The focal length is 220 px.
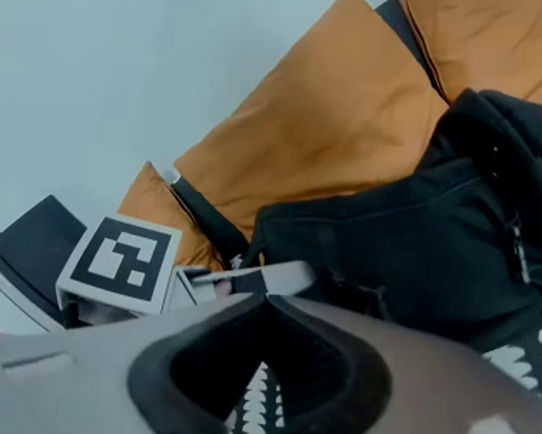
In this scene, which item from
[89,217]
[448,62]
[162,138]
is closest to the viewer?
[448,62]

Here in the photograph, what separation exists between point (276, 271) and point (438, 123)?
0.262 meters

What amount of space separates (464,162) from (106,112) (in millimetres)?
832

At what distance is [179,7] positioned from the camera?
355 mm

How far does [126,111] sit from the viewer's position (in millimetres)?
513

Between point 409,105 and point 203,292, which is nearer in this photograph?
point 203,292

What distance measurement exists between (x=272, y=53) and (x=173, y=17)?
26.9cm

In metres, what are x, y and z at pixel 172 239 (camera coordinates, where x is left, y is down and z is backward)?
(0.070, 0.017, -0.147)

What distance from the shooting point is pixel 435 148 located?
0.244 m

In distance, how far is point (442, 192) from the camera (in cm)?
21.4

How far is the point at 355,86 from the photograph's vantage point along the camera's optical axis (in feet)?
0.975

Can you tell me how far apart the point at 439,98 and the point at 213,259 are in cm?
63.1

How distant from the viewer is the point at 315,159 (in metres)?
0.349

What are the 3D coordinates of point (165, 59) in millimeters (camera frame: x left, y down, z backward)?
(275, -396, -432)

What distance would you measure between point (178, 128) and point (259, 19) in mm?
357

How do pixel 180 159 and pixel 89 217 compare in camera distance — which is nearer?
pixel 180 159

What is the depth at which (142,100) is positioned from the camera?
497 millimetres

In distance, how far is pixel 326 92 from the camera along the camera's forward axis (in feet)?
1.008

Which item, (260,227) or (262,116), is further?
(262,116)

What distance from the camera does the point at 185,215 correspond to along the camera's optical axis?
574 mm

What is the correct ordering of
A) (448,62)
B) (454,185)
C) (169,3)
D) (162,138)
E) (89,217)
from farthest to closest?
(89,217) → (162,138) → (169,3) → (448,62) → (454,185)

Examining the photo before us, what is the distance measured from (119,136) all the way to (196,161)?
35.7 cm

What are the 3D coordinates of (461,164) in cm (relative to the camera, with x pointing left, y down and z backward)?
(-22.3, -5.5, -20.1)
